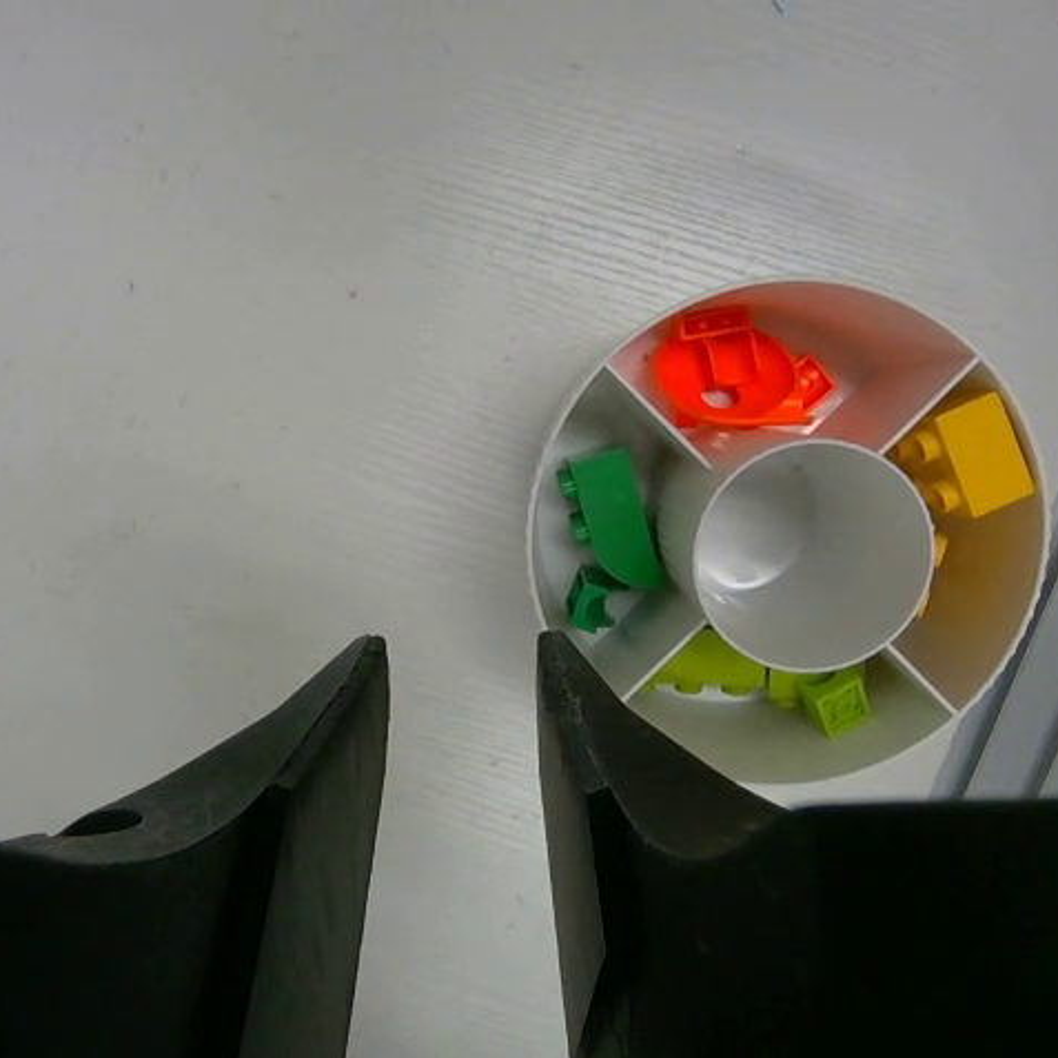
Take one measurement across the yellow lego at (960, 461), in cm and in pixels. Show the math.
Physical size ~ 3.3 cm
Edges: (939, 408), (981, 515)
Apparent size = sqrt((981 - 939)**2 + (515 - 408)**2) = 115 px
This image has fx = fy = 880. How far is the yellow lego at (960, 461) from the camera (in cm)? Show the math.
Distance from the camera = focal length * physical size / apparent size = 880 * 3.3 / 115 = 25.3 cm
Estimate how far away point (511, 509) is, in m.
0.347
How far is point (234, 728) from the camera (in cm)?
36.7
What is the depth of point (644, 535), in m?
0.285
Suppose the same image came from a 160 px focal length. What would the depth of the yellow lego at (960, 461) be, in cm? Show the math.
Distance from the camera = focal length * physical size / apparent size = 160 * 3.3 / 115 = 4.6 cm
